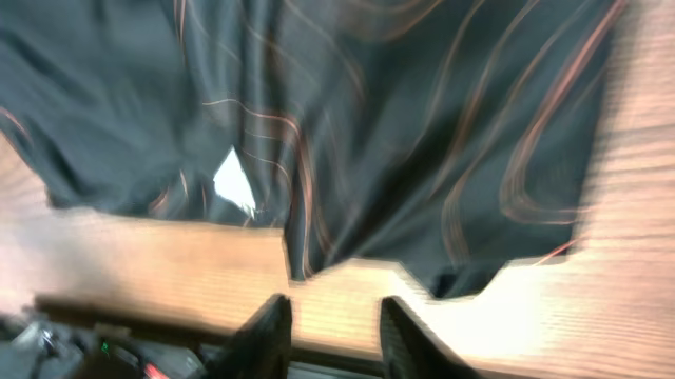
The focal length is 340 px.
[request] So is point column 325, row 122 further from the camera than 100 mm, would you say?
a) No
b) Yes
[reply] b
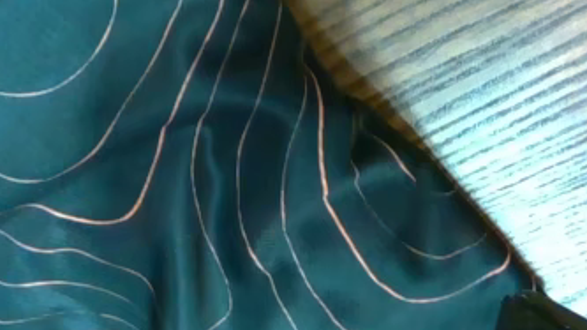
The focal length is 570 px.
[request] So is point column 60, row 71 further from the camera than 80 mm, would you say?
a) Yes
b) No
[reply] a
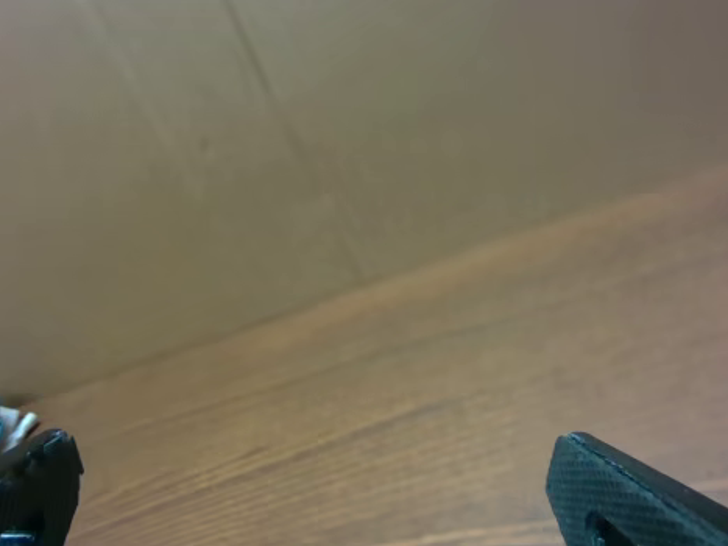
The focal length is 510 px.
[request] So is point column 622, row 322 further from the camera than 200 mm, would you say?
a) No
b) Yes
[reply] b
